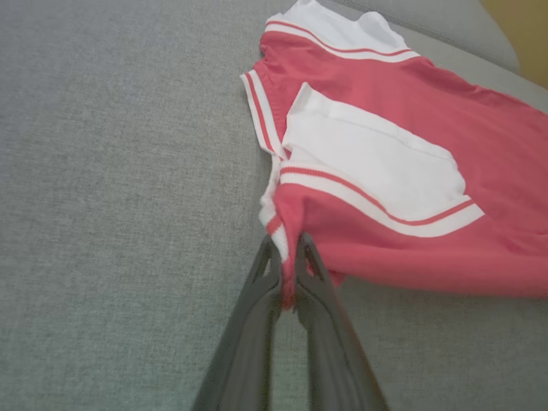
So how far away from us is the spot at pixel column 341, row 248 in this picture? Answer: ~4.7 inches
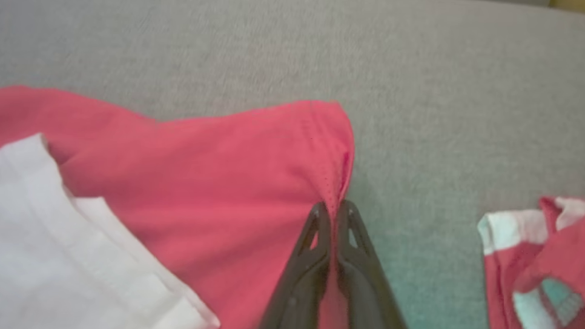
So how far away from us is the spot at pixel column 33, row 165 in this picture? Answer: ~5.1 inches
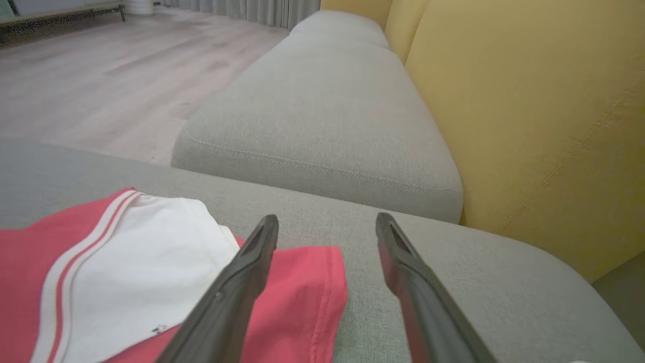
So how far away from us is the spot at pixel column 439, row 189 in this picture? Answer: ~17.2 inches
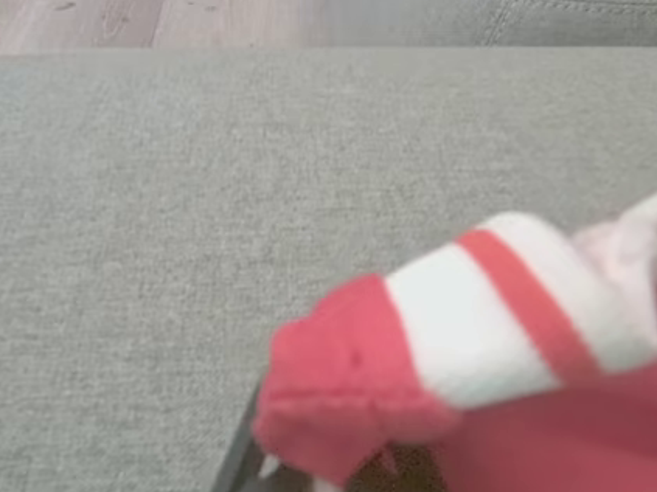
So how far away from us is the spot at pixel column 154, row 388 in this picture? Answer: ~5.9 inches
